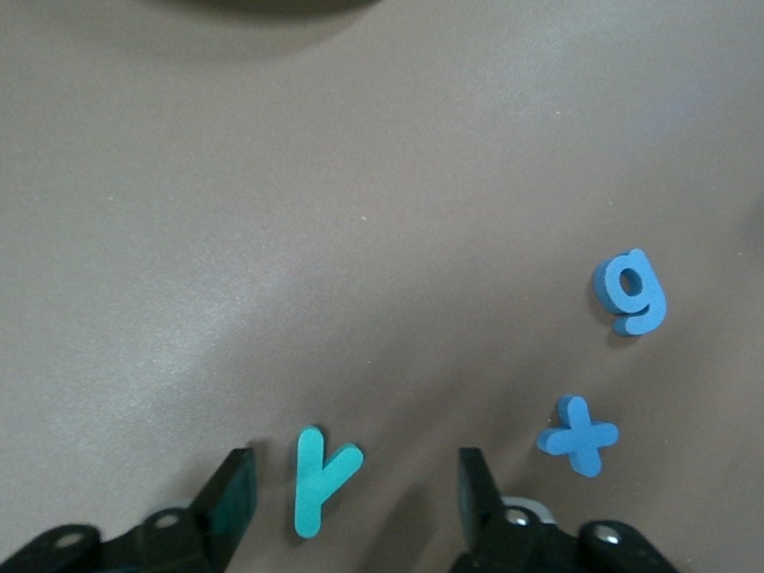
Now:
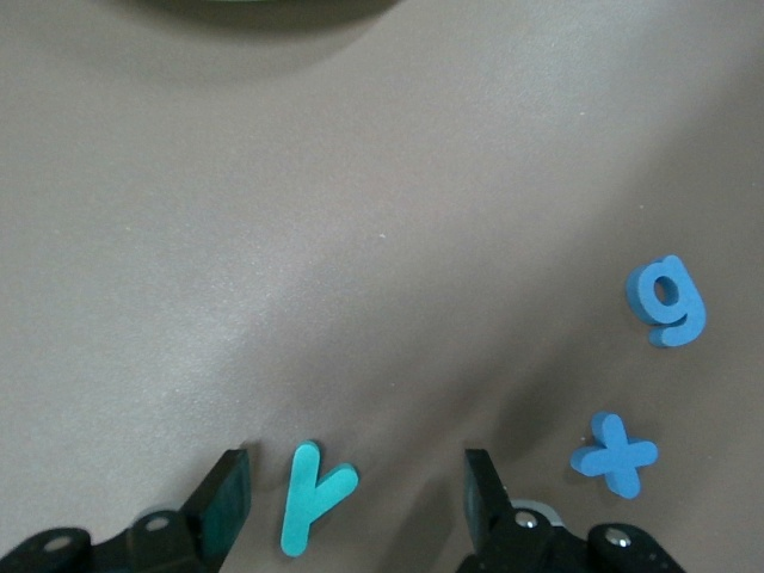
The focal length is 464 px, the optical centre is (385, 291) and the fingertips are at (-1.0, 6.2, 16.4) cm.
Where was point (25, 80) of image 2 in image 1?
[10, 44]
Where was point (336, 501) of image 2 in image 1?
[344, 480]
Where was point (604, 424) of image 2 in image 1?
[569, 406]
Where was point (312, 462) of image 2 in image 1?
[316, 444]
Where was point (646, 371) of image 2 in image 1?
[610, 358]
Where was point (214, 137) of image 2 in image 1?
[201, 114]
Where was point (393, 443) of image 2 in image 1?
[384, 434]
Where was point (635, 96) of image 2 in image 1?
[608, 99]
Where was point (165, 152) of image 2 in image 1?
[151, 125]
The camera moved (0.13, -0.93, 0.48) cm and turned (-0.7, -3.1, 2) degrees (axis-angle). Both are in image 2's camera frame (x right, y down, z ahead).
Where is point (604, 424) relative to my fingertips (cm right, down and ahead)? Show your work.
In image 1: (569, 406)
Lens distortion: small
Corrected for the turn = (569, 406) rotated by (0.7, 3.1, -2) degrees = (602, 396)
Parallax in y = 396 - 424 = -28 px
Pixels from centre = 396 - 291 = 105 px
Depth = (focal length * move down - pixels from centre * move ahead) / parallax = (464 * (-0.93) - 105 * 0.48) / (-28) = (-431.52 - 50.4) / (-28) = -481.92 / (-28) = 17.2 cm
Right of the camera = (x - centre x) * depth / focal length = (604 - 385) * 17.2 / 464 = 8.1 cm
Down from the camera = (y - centre y) * depth / focal length = (424 - 291) * 17.2 / 464 = 4.9 cm
From the fingertips = (right, down, depth) - fingertips = (8.1, 4.9, 17.2) - (-1.0, 6.2, 16.4) = (9.1, -1.3, 0.8) cm
If I closed now, would that point be between the fingertips? no
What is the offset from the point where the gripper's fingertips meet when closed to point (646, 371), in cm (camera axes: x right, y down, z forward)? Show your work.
In image 1: (610, 358)
Lens distortion: small
Corrected for the turn = (610, 358) rotated by (0.7, 3.1, -2) degrees = (644, 346)
Parallax in y = 346 - 371 = -25 px
Pixels from centre = 346 - 291 = 55 px
Depth = (focal length * move down - pixels from centre * move ahead) / parallax = (464 * (-0.93) - 55 * 0.48) / (-25) = (-431.52 - 26.4) / (-25) = -457.92 / (-25) = 18.3 cm
Right of the camera = (x - centre x) * depth / focal length = (646 - 385) * 18.3 / 464 = 10.3 cm
Down from the camera = (y - centre y) * depth / focal length = (371 - 291) * 18.3 / 464 = 3.2 cm
From the fingertips = (right, down, depth) - fingertips = (10.3, 3.2, 18.3) - (-1.0, 6.2, 16.4) = (11.3, -3.0, 1.9) cm
If I closed now, would that point be between the fingertips? no
